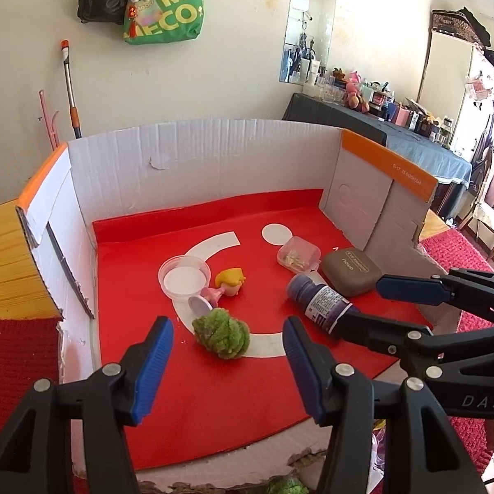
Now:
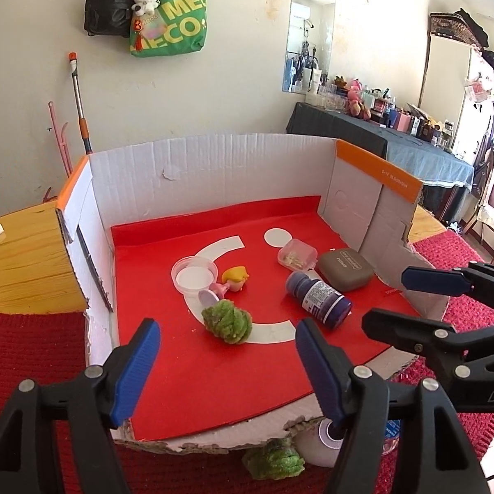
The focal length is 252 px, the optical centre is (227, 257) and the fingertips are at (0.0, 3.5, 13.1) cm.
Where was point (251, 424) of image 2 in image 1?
[249, 453]
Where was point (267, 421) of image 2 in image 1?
[267, 449]
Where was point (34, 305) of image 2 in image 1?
[12, 309]
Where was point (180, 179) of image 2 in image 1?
[169, 168]
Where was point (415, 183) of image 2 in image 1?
[430, 180]
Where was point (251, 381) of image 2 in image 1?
[249, 401]
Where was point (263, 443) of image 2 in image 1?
[265, 481]
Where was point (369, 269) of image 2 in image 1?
[377, 272]
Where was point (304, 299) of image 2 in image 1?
[307, 307]
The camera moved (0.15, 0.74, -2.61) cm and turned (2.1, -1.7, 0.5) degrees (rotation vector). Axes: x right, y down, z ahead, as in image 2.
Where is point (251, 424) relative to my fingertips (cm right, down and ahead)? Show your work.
Match in image 1: (249, 453)
Lens distortion: too large to triangulate
Depth by eye ≈ 12.4 cm
Right of the camera ≈ 1.4 cm
Down from the camera ≈ 9.8 cm
From the fingertips = (right, down, depth) − fingertips = (1.4, 9.8, 12.4) − (0.0, 3.5, 13.1) = (1.4, 6.3, -0.7) cm
Would closing now pinch that exact spot? no
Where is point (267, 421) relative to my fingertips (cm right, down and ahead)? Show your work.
Match in image 1: (267, 449)
Lens distortion: too large to triangulate
Depth by eye ≈ 12.2 cm
Right of the camera ≈ 2.3 cm
Down from the camera ≈ 9.4 cm
From the fingertips = (right, down, depth) − fingertips = (2.3, 9.4, 12.2) − (0.0, 3.5, 13.1) = (2.3, 5.9, -0.9) cm
Would closing now pinch that exact spot? no
